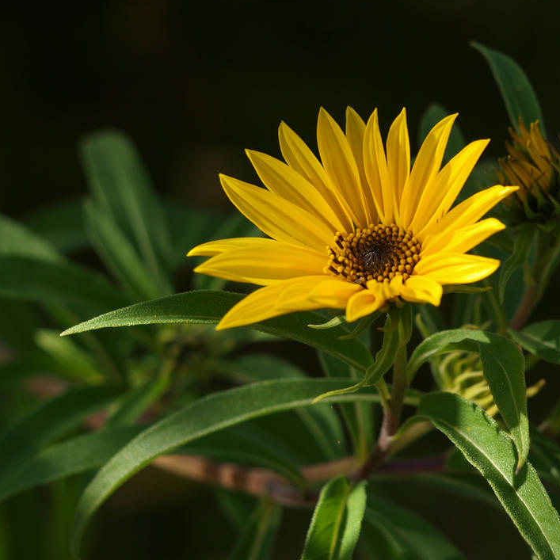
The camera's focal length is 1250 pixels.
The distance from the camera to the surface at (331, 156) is 10 in.
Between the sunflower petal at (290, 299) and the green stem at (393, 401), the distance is 2 in.
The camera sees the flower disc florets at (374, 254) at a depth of 10 in.
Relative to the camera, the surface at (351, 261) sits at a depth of 10 in.
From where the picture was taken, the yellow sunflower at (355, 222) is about 10 in away.
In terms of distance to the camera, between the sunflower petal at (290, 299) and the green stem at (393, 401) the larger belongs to the green stem.
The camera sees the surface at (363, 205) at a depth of 10 in.
